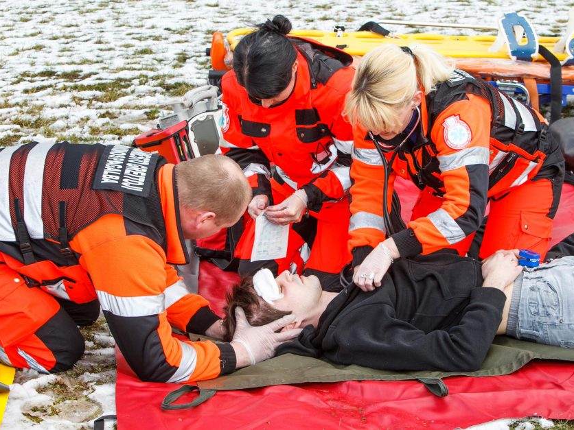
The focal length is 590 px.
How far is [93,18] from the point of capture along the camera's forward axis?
9.47 metres

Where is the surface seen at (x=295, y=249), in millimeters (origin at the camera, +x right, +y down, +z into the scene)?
(55, 225, 3775)

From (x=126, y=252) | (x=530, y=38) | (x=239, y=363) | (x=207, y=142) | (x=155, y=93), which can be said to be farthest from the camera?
(x=155, y=93)

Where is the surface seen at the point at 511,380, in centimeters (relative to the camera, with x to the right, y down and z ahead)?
(98, 73, 256)

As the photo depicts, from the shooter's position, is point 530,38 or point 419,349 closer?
point 419,349

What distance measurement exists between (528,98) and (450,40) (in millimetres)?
1536

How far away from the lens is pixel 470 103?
279 centimetres

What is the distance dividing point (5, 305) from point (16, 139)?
10.8ft

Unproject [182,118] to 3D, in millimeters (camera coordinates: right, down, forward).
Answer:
(-823, -761, 4682)

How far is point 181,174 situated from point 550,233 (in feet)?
7.39

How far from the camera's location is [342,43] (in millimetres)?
5896

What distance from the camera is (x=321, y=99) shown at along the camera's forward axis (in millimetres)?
3442

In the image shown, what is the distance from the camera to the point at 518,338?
2.85m

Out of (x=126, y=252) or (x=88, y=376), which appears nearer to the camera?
(x=126, y=252)

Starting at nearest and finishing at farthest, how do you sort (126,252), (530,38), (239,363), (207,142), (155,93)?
1. (126,252)
2. (239,363)
3. (207,142)
4. (530,38)
5. (155,93)

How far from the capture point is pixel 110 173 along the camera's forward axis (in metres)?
2.38

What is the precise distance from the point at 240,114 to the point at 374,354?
5.66 ft

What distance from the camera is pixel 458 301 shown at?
2788 mm

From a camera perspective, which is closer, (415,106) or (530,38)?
(415,106)

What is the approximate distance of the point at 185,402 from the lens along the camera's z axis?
2419 mm

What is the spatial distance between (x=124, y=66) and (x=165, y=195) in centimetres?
547

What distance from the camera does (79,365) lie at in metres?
2.87

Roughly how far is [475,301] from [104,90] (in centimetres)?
523
